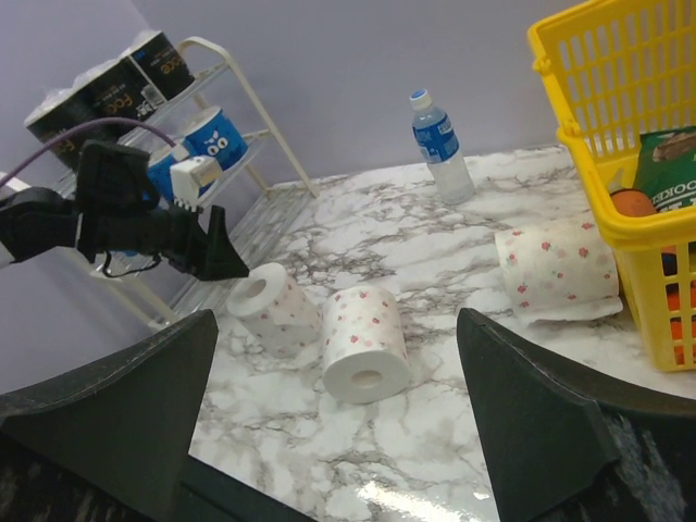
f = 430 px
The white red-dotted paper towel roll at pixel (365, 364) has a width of 10.0cm.
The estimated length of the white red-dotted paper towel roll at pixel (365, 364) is 15.0cm.
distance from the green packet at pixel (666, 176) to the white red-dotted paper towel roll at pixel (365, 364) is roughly 43.1cm
